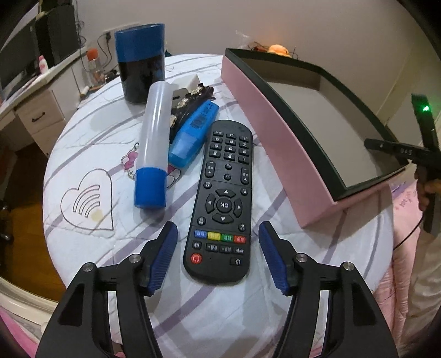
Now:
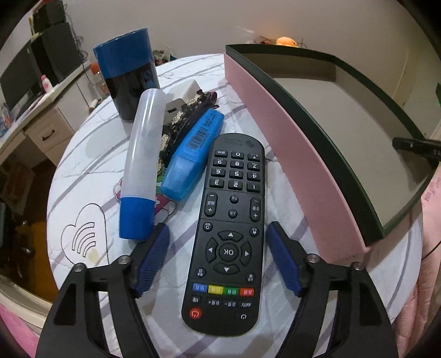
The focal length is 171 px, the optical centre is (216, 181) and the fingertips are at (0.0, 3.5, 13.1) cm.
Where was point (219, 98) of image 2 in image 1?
[215, 93]
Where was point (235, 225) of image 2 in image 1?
[230, 185]
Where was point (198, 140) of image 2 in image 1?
[199, 122]
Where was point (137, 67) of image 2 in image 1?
[151, 56]
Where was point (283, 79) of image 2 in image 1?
[274, 84]
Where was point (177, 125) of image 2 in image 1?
[182, 109]
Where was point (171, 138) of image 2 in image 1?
[177, 118]
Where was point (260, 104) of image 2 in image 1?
[252, 101]
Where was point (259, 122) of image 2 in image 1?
[249, 116]
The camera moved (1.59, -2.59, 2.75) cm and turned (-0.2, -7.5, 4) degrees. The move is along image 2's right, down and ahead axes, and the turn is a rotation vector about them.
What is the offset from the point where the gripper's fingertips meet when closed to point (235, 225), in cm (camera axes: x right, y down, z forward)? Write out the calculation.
In image 1: (230, 185)
Lens distortion: small
Corrected for the turn = (230, 185) rotated by (0.2, 7.5, -4) degrees = (253, 183)
Shift in y = 183 − 225 = -42 px
Pixels from centre = 183 − 181 = 2 px
Depth = (focal length × move down − pixels from centre × move ahead) ÷ shift = (171 × (-2.59) − 2 × 2.75) ÷ (-42) = (-442.89 − 5.5) ÷ (-42) = -448.39 ÷ (-42) = 10.7 cm
Right of the camera = (x − centre x) × depth ÷ focal length = (235 − 216) × 10.7 ÷ 171 = 1.2 cm
Down from the camera = (y − centre y) × depth ÷ focal length = (225 − 181) × 10.7 ÷ 171 = 2.8 cm
From the fingertips = (right, down, depth) − fingertips = (1.2, 2.8, 10.7) − (0.0, 3.5, 13.1) = (1.2, -0.7, -2.4) cm
Between the fingers? maybe
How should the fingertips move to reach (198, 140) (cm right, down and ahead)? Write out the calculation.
In image 1: (199, 122)
Lens distortion: small
Corrected for the turn = (199, 122) rotated by (0.2, 7.5, -4) degrees = (217, 122)
Shift in x = 217 − 198 = 19 px
Pixels from centre = 217 − 216 = 1 px
Depth = (focal length × move right − pixels from centre × move ahead) ÷ shift = (171 × 1.59 − 1 × 2.75) ÷ 19 = (271.89 − 2.75) ÷ 19 = 269.14 ÷ 19 = 14.2 cm
Right of the camera = (x − centre x) × depth ÷ focal length = (198 − 216) × 14.2 ÷ 171 = -1.5 cm
Down from the camera = (y − centre y) × depth ÷ focal length = (140 − 181) × 14.2 ÷ 171 = -3.4 cm
From the fingertips = (right, down, depth) − fingertips = (-1.5, -3.4, 14.2) − (0.0, 3.5, 13.1) = (-1.5, -6.9, 1.1) cm
Between the fingers? no
